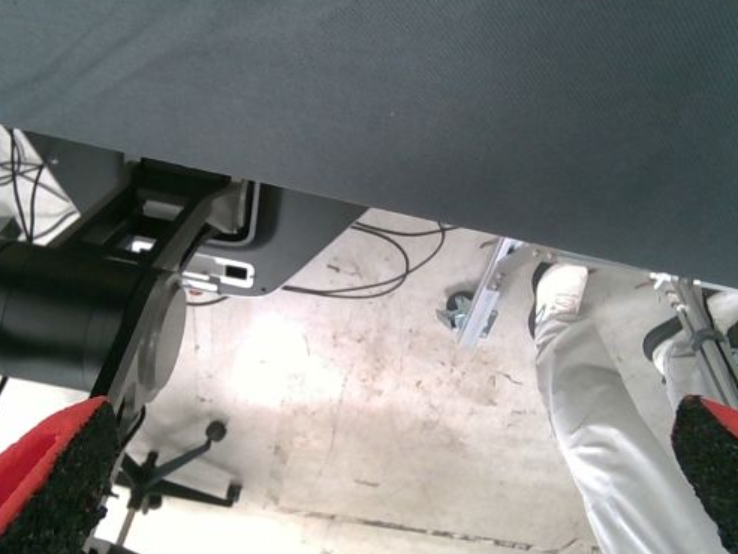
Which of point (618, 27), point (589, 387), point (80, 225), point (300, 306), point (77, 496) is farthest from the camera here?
point (300, 306)

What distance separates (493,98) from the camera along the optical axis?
0.18 meters

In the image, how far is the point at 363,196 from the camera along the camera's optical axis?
8.05 inches

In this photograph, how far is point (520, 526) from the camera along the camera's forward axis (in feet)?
6.62

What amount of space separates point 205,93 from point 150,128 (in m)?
0.03

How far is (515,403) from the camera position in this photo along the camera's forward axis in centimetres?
159.5

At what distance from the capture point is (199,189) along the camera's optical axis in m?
0.76

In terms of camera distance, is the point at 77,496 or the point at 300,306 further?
the point at 300,306

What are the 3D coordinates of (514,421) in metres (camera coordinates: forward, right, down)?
(1.648, 0.410, 0.410)

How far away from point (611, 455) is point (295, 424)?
999 mm

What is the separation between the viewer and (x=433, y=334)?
1.45 m

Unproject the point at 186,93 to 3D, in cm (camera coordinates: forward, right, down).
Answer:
(18.2, -5.8, -5.8)

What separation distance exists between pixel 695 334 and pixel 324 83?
112.2 cm

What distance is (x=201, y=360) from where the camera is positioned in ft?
5.09

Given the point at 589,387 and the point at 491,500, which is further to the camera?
the point at 491,500

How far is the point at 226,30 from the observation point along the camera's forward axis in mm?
168

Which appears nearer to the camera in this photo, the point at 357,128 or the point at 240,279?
the point at 357,128

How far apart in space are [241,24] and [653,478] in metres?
0.94

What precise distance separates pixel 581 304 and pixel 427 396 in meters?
0.48

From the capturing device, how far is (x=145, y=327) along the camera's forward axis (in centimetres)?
46.3

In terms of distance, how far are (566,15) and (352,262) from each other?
3.794 feet

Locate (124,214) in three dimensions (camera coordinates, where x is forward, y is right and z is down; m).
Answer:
(0.711, -0.306, -0.078)

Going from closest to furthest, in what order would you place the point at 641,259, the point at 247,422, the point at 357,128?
the point at 357,128, the point at 641,259, the point at 247,422
